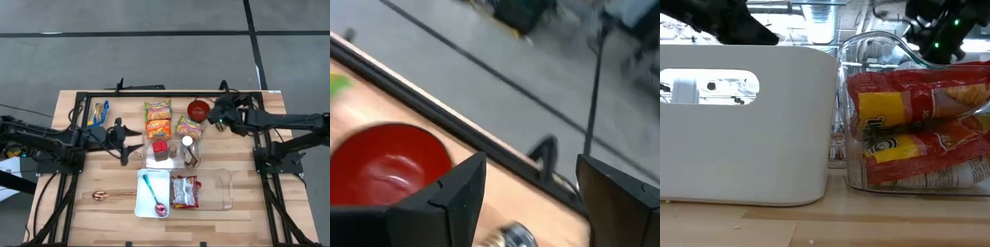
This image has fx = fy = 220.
Comparing the red bowl at (384,165) with pixel (458,221), the object at greater depth is the red bowl at (384,165).
Between pixel (411,192) and pixel (436,38), the one lying at greater depth is pixel (436,38).
The camera is separated from pixel (555,116) by 1979 mm.
Seen from the camera, pixel (460,102) lies at a depth of 1648 mm.
Pixel (511,219) is at a depth of 309 mm.
